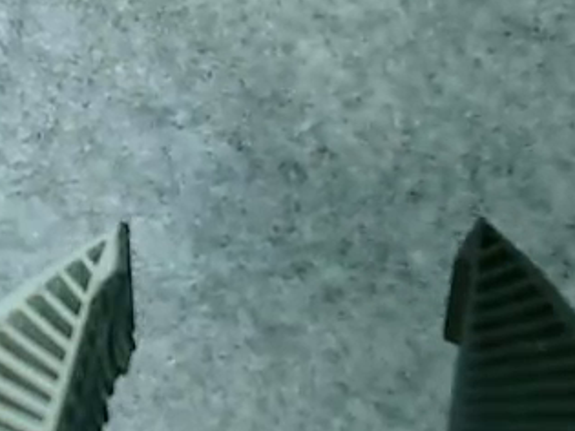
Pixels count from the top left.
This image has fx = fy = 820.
Operator: How far does the camera sit from point (386,8)?
Robot: 16.1 centimetres.
Operator: How far does the camera sit from point (446,86)?
Robot: 16.6 centimetres.
Operator: How far does the camera sit from point (475,143)?
Robot: 16.9 centimetres.
Operator: How far does the camera sit from point (411,57)?
Robot: 16.4 centimetres.
Operator: How far does the camera sit from point (11,148)?
Robot: 15.8 centimetres.
